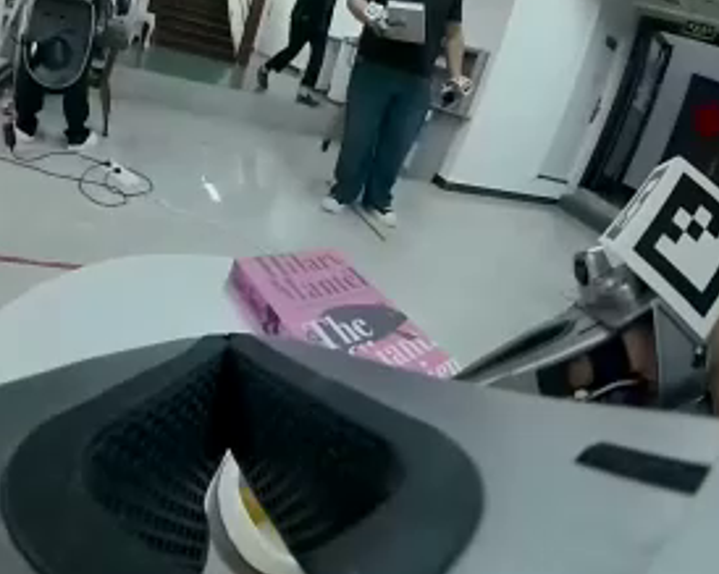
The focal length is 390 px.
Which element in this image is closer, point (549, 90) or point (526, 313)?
point (526, 313)

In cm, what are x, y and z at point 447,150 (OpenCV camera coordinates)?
(89.4, -125.6, 378.6)

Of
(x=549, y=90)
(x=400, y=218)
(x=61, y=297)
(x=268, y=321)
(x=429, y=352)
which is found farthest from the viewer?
(x=549, y=90)

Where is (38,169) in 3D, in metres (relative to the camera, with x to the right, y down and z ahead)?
(-1.522, -0.478, 1.422)

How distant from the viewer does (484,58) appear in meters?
3.279

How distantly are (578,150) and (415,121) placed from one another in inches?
144.67

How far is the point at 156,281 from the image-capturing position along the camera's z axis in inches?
15.57

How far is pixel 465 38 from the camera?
338.6cm

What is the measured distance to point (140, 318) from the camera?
0.351 metres

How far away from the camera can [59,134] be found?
67.74 inches

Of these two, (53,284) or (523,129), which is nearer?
(53,284)

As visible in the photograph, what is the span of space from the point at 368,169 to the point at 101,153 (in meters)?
1.680

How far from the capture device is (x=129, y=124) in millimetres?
2265

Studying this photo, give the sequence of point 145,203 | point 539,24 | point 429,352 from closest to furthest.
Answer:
point 429,352, point 145,203, point 539,24

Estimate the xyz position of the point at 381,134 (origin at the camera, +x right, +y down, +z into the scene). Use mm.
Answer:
(173, -920, 2389)

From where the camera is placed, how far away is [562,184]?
512.1cm

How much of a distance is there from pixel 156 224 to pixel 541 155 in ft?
14.235

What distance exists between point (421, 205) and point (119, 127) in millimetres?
2395

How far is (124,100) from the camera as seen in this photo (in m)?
2.556

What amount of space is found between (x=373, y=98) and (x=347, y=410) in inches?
93.13

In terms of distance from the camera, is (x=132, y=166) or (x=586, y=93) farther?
(x=586, y=93)

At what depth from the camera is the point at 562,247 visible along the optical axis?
152.36 inches

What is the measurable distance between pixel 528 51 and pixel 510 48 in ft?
0.913
